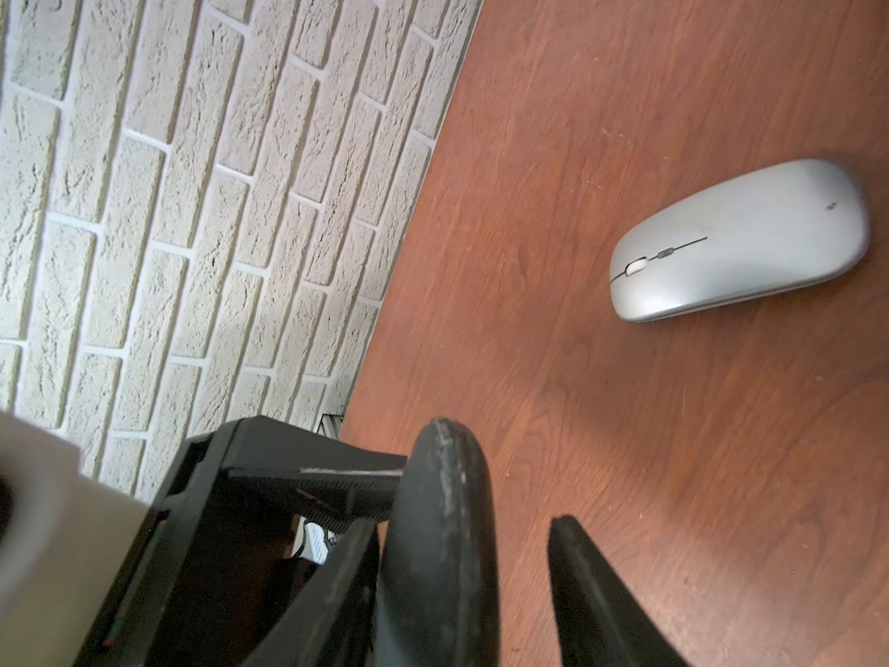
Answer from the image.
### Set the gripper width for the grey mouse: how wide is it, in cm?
6 cm

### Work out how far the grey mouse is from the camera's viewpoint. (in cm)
19 cm

